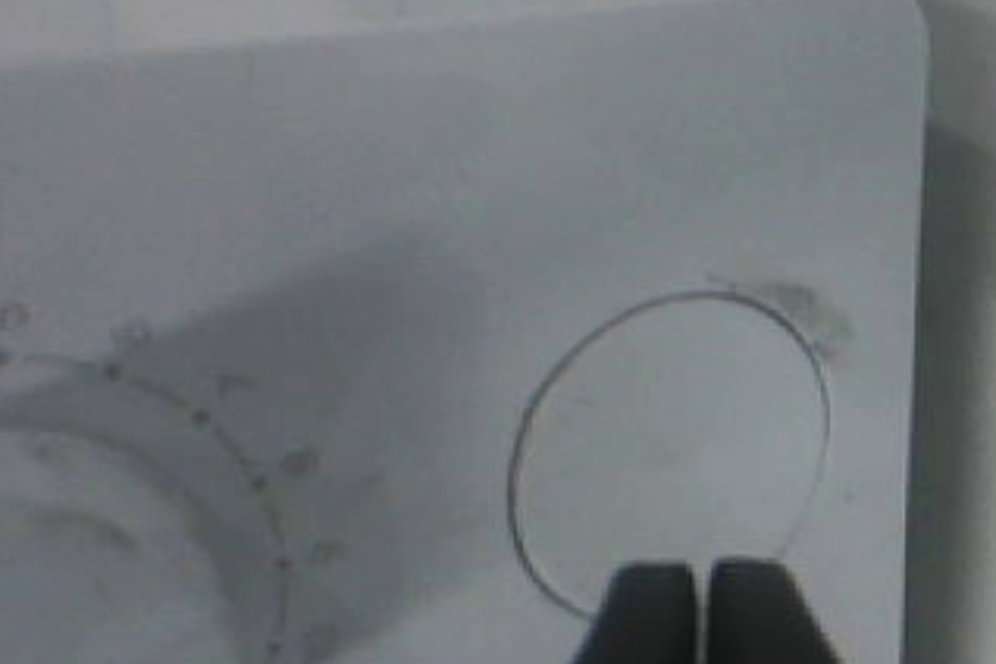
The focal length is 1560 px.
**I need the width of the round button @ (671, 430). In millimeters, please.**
I'd put it at 34 millimeters.

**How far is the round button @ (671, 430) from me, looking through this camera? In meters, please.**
Its depth is about 0.157 meters.

